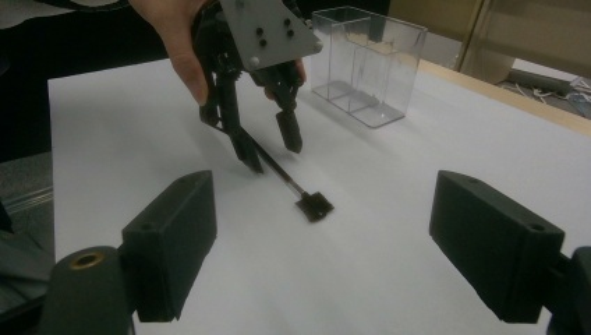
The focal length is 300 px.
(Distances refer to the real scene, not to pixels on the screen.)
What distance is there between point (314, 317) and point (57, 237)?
20.3cm

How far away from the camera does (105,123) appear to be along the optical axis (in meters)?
0.357

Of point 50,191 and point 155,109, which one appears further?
point 50,191

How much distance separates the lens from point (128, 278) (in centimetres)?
6.3

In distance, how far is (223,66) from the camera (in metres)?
0.233

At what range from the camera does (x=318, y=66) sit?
38.8 cm

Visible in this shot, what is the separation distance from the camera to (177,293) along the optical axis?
6.7 cm

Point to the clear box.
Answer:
[365, 63]

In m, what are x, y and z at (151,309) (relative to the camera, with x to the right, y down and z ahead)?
(-0.031, 0.031, 0.065)

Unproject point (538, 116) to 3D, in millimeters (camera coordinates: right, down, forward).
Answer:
(325, -68, 402)

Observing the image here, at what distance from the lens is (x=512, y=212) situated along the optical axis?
72 millimetres

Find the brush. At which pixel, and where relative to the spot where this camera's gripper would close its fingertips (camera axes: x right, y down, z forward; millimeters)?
[314, 205], offset (7, 26, 143)

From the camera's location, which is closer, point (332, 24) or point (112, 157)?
point (112, 157)

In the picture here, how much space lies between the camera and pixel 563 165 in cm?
29.8

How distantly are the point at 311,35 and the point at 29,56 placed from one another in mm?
1172

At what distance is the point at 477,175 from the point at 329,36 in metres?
0.216

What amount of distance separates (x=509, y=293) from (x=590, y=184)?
30.2 cm

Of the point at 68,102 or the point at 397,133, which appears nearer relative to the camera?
the point at 397,133

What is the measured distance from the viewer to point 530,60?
54.37 inches
